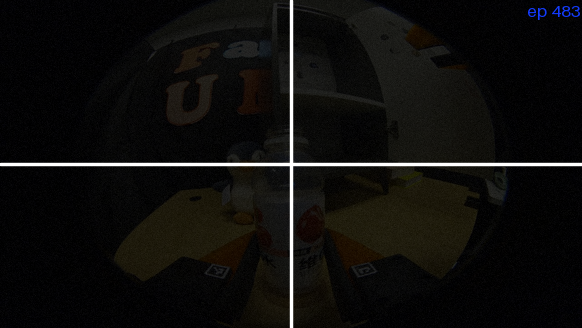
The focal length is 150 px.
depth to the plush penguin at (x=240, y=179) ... 29.3 cm
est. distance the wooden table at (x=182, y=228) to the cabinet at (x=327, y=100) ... 48.4 cm
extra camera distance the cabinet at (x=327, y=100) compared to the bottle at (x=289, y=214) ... 18.9 cm
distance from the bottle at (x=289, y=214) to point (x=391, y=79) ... 40.6 cm
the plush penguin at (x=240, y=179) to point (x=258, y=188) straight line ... 19.8 cm
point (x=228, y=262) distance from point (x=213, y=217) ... 29.8 cm
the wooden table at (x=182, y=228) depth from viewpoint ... 25.3 cm
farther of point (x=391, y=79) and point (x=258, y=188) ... point (x=391, y=79)
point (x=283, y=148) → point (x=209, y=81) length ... 66.3 cm
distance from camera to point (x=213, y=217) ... 32.4 cm
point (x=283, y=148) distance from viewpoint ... 11.7 cm
